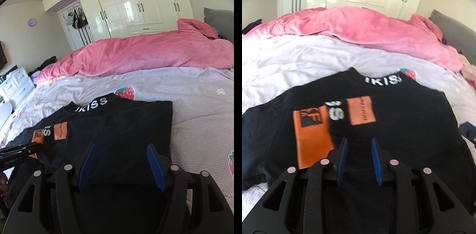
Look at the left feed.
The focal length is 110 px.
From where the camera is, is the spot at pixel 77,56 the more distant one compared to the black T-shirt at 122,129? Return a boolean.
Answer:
true
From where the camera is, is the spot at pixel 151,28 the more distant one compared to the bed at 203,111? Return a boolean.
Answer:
true
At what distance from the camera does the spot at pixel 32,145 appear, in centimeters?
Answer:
about 16.9 centimeters
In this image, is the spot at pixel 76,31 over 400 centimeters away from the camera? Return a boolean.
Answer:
false
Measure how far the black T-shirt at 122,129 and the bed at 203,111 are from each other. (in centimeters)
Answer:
about 17.8 centimeters
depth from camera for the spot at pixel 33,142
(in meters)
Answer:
about 0.196 meters
